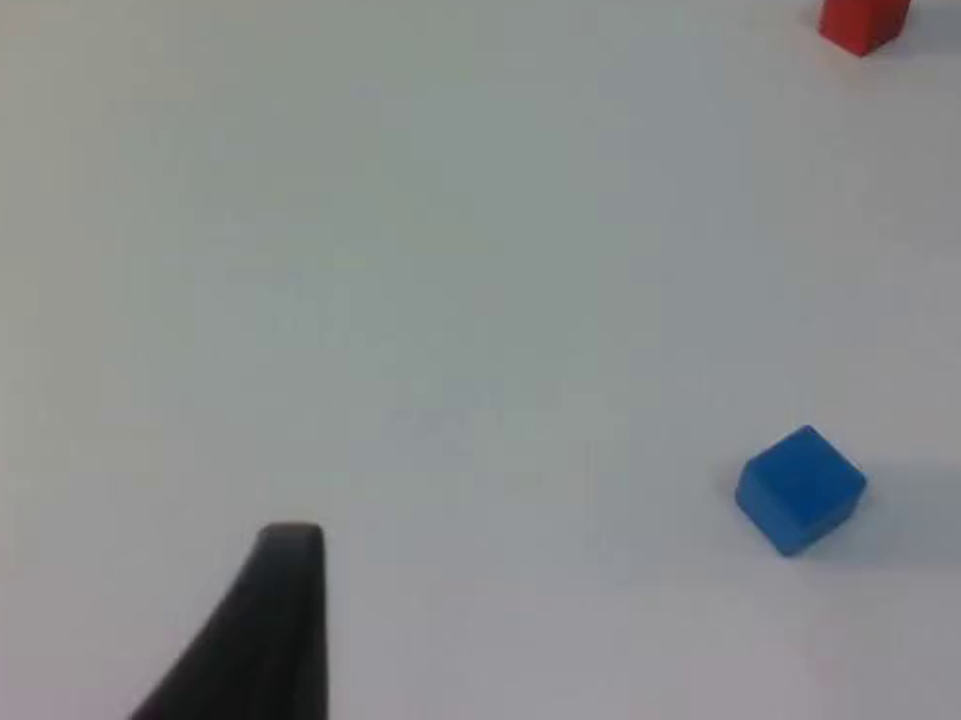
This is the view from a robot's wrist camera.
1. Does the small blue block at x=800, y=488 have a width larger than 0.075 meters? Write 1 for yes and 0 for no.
0
